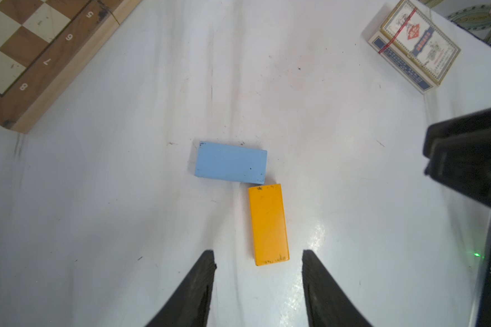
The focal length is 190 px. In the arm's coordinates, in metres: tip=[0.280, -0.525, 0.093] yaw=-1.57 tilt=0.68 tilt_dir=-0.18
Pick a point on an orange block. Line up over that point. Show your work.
Orange block: at (268, 224)
Going straight down, the gripper lands at: (247, 232)
Gap right in the image ≈ 0.017 m
Gap up in the image ≈ 0.008 m
Image right, in the arm's axes = (cos(yaw), sin(yaw)) = (cos(-1.57), sin(-1.57)) = (0.001, -1.000)
Image up, in the arm's axes = (-sin(yaw), cos(yaw)) = (1.000, 0.001)
Move = gap right × image right + gap up × image up = 0.017 × (0.001, -1.000) + 0.008 × (1.000, 0.001) = (0.008, -0.017) m
New position = tip + move = (0.280, -0.525) + (0.008, -0.017) = (0.288, -0.542) m
Length of the move = √(0.008² + (-0.017)²) = 0.019 m
Lined up already (within 0.02 m)? 0.019 < 0.02, so yes
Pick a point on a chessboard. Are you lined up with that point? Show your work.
Chessboard: at (36, 51)
Going straight down, the gripper lands at: (247, 232)
Gap right in the image ≈ -0.173 m
Gap up in the image ≈ 0.139 m
Image right, in the arm's axes = (cos(yaw), sin(yaw)) = (cos(-1.57), sin(-1.57)) = (0.001, -1.000)
Image up, in the arm's axes = (-sin(yaw), cos(yaw)) = (1.000, 0.001)
Move = gap right × image right + gap up × image up = -0.173 × (0.001, -1.000) + 0.139 × (1.000, 0.001) = (0.139, 0.173) m
New position = tip + move = (0.280, -0.525) + (0.139, 0.173) = (0.419, -0.352) m
Length of the move = √(0.139² + 0.173²) = 0.222 m
Lined up (within 0.02 m)? 0.222 ≥ 0.02, so no
